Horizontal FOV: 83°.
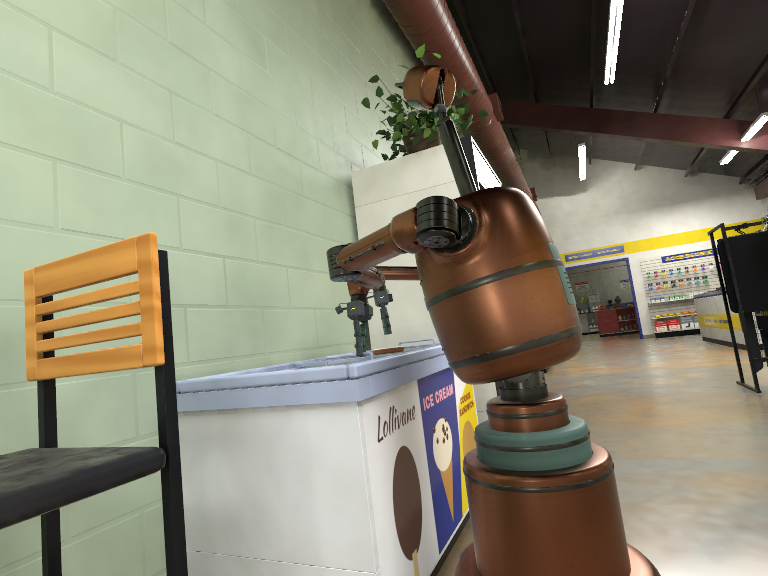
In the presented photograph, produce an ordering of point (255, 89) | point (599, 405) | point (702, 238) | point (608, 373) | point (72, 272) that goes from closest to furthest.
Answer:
point (72, 272) → point (255, 89) → point (599, 405) → point (608, 373) → point (702, 238)

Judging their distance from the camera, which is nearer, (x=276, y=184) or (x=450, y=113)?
(x=276, y=184)

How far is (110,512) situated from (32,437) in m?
0.308

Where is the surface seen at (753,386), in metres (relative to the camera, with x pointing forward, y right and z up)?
(3.923, 3.326, -0.887)

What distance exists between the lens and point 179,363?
1.485 m

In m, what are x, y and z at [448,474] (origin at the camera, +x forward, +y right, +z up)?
(1.659, 0.245, -0.710)

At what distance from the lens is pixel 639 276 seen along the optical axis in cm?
1165.3

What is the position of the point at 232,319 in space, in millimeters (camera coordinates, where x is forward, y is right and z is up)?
(1738, -604, -126)

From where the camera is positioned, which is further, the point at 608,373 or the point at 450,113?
the point at 608,373

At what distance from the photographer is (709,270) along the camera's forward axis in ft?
36.072

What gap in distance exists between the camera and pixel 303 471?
1182 millimetres

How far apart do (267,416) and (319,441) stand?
183 mm

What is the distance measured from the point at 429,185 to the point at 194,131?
4.455ft

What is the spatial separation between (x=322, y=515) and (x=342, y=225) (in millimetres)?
1841

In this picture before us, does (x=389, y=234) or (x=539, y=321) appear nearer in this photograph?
(x=539, y=321)

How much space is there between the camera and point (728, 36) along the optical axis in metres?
6.131

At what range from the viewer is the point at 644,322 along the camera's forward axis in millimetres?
11546

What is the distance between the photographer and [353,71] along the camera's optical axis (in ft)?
10.628

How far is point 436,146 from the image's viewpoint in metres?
2.607

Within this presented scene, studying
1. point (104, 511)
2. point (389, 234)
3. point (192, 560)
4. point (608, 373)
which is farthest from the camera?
point (608, 373)

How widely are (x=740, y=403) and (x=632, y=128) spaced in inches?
273.09

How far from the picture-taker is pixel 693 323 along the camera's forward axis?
35.559ft

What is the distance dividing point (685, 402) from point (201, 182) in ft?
13.072
